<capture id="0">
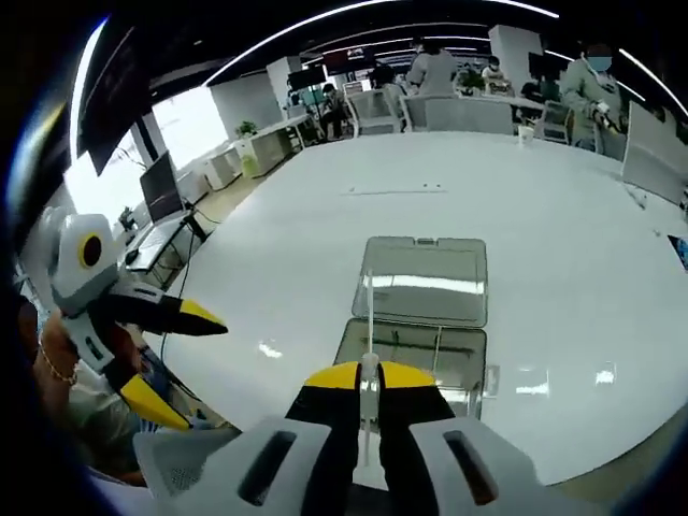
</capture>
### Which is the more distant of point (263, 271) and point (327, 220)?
Point (327, 220)

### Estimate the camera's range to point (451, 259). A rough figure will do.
~277 mm

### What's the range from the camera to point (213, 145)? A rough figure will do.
~3719 mm

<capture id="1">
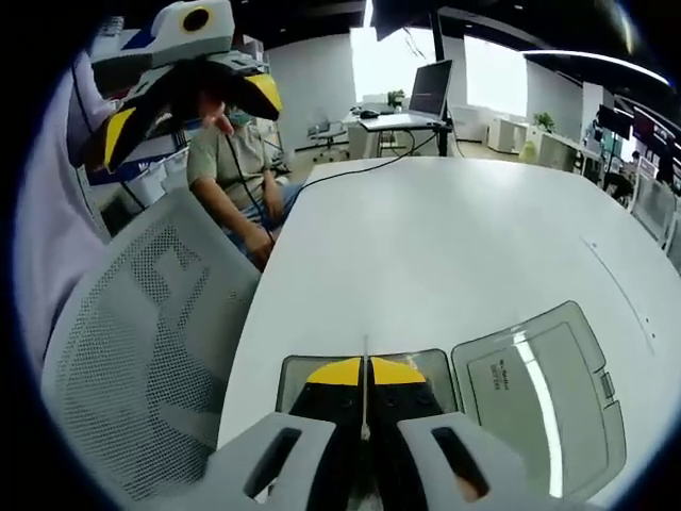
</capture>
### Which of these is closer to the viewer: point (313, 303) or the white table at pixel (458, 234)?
Point (313, 303)

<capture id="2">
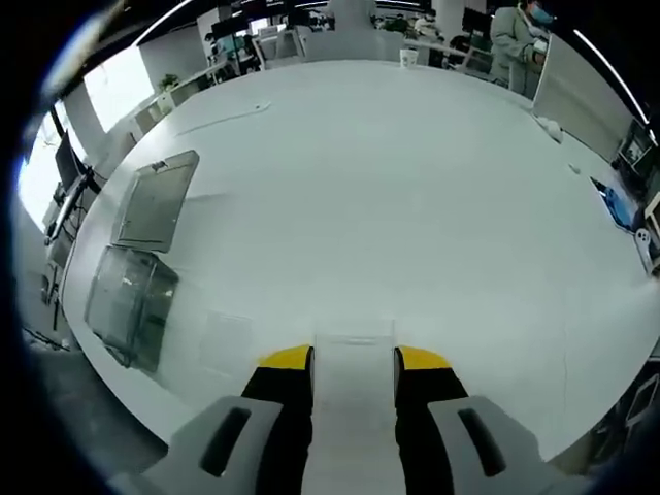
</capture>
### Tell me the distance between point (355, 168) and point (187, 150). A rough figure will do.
~384 mm

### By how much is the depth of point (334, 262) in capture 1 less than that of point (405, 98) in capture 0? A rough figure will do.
1029 mm

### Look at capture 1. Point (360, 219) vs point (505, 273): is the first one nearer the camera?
Nope

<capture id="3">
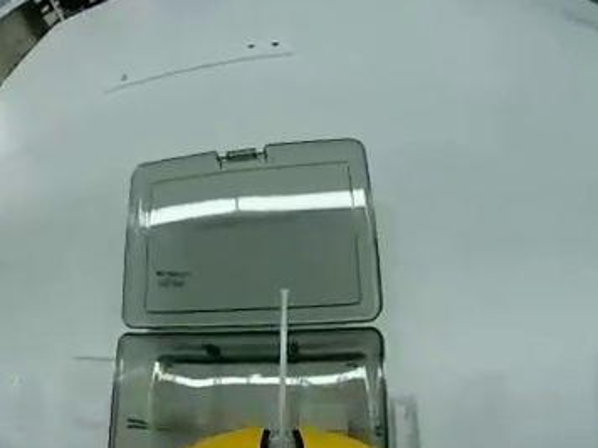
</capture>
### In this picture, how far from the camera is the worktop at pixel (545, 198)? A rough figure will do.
~283 mm

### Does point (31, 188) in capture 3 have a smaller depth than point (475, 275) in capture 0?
Nope

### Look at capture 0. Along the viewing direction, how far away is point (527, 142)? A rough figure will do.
~650 mm

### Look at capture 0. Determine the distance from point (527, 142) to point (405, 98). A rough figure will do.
~1044 mm

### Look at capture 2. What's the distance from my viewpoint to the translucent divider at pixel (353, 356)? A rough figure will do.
~145 mm

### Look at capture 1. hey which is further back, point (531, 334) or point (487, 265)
Point (487, 265)

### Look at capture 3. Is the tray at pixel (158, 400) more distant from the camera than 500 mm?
Nope

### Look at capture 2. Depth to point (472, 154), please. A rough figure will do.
~267 mm

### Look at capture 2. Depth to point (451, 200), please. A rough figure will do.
~217 mm

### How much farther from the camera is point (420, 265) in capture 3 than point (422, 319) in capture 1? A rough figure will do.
45 mm

